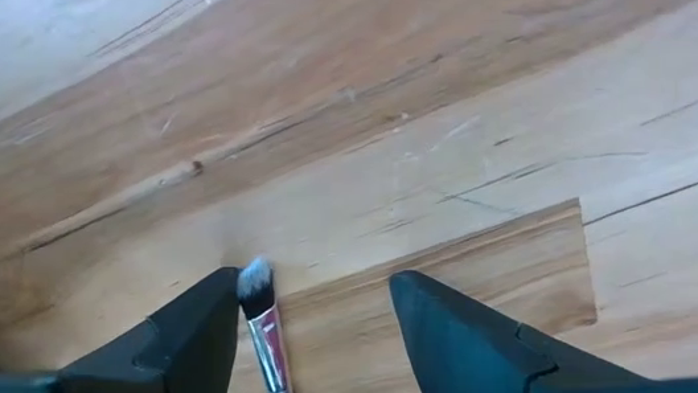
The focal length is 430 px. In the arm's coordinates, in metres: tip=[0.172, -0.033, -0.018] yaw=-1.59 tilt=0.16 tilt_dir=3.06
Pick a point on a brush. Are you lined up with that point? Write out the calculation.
Brush: at (254, 290)
Where the gripper would land: (328, 290)
Gap right in the image ≈ -0.018 m
Gap up in the image ≈ 0.005 m
Image right, in the arm's axes = (cos(yaw), sin(yaw)) = (cos(-1.59), sin(-1.59)) = (-0.019, -1.000)
Image up, in the arm's axes = (-sin(yaw), cos(yaw)) = (1.000, -0.019)
Move = gap right × image right + gap up × image up = -0.018 × (-0.019, -1.000) + 0.005 × (1.000, -0.019) = (0.005, 0.018) m
Goal = tip + move = (0.172, -0.033) + (0.005, 0.018) = (0.177, -0.015) m
Length of the move = √(0.005² + 0.018²) = 0.019 m
Lined up (within 0.02 m)? 0.019 < 0.02, so yes
